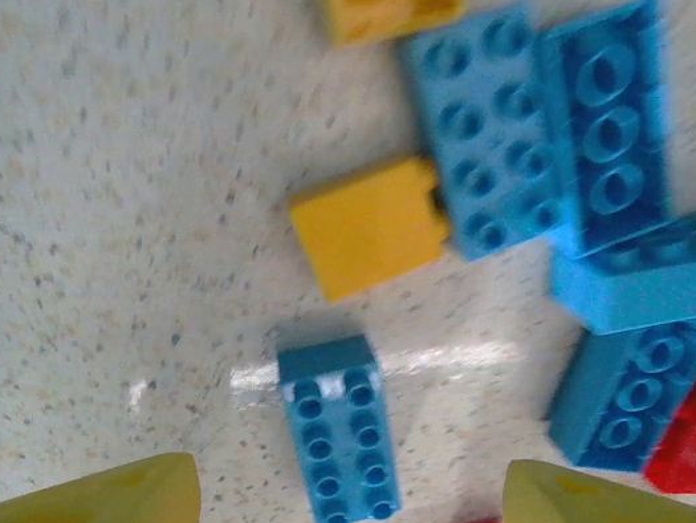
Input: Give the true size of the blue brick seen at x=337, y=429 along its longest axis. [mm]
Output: 64
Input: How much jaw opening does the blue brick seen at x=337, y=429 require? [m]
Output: 0.031
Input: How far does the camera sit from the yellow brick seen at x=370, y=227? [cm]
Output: 14.7
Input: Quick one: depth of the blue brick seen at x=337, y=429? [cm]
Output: 16.6
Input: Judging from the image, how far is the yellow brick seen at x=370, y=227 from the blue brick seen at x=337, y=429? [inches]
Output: 2.6
